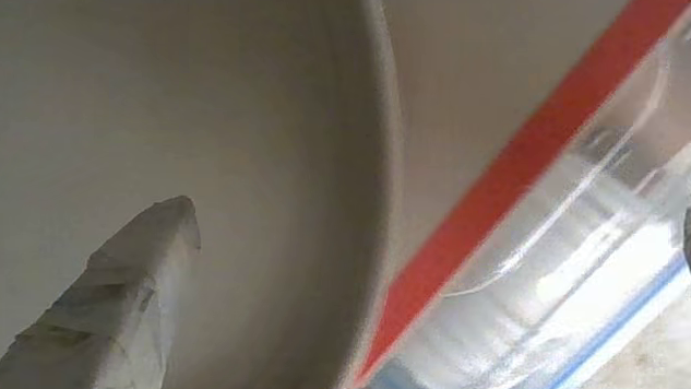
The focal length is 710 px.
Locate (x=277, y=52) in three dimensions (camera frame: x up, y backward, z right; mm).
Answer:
(30, -154, -14)

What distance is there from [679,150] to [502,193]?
0.694 ft

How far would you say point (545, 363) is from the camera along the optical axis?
337 millimetres

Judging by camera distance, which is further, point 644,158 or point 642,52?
point 644,158

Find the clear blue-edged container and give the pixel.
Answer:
(671, 190)

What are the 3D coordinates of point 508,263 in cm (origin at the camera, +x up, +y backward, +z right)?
(-3.6, -35.4, 8.4)

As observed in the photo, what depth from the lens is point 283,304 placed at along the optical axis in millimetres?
160

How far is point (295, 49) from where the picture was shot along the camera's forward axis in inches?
5.90

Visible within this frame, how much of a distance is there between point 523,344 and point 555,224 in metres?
0.062

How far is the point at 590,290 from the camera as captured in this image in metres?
0.329

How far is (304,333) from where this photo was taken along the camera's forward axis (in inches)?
6.14

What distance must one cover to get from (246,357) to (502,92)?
81 millimetres

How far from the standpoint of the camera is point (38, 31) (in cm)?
18.3

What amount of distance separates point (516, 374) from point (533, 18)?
248 millimetres

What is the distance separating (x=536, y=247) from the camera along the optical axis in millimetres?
349

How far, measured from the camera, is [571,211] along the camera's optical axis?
0.343 meters

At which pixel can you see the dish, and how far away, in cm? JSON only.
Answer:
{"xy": [16, 138], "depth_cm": 17.9}

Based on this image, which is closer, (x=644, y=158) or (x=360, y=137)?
(x=360, y=137)
